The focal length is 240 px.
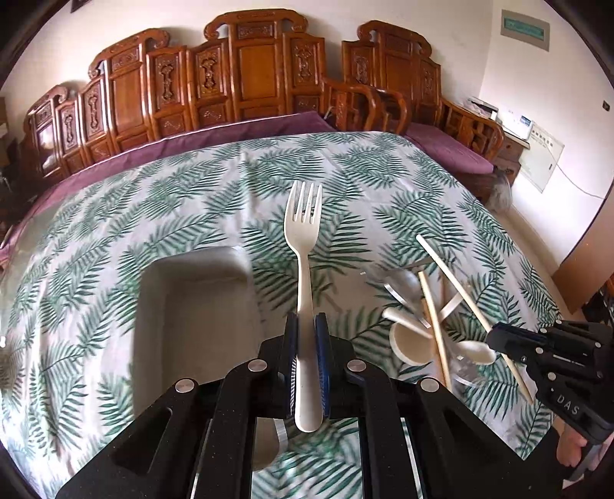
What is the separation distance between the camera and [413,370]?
208mm

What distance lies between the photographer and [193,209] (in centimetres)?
35.9

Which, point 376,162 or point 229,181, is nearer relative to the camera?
point 229,181

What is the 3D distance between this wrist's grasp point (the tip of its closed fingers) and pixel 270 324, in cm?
12.0

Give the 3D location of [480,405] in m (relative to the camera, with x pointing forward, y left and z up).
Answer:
(0.172, -0.194, -0.161)

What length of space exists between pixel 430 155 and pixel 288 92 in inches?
29.58

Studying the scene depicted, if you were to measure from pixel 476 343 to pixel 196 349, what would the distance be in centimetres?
31.2

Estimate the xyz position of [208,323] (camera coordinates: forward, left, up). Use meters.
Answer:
(0.233, 0.106, -0.067)

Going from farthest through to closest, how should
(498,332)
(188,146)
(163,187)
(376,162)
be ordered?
(188,146) → (376,162) → (163,187) → (498,332)

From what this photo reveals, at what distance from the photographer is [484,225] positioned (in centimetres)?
37.2

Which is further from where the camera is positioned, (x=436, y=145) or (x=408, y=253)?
(x=436, y=145)

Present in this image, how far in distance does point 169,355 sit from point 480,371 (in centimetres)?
35.1

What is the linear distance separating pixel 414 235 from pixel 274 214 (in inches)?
8.61

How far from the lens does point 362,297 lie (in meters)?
0.265

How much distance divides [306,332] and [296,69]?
1279 mm

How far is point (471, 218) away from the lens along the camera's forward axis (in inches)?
14.94

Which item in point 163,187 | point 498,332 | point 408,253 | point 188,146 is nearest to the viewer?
point 498,332

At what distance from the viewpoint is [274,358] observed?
0.086m

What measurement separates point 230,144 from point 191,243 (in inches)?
13.76

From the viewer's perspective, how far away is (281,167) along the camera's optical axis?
0.449m

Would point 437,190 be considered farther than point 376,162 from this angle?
No

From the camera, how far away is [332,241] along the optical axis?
0.320 meters

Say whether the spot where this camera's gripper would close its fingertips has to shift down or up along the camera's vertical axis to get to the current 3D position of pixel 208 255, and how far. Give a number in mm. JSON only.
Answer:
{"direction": "up", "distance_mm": 41}

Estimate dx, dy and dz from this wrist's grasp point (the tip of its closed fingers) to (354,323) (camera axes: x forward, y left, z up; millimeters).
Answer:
(114, -51, -31)

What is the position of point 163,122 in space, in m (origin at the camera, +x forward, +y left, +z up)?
(0.885, 0.731, 0.706)

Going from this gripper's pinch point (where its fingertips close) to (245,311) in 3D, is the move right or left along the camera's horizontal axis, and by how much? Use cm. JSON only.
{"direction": "left", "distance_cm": 6.6}

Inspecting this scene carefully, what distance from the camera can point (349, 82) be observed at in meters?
0.993
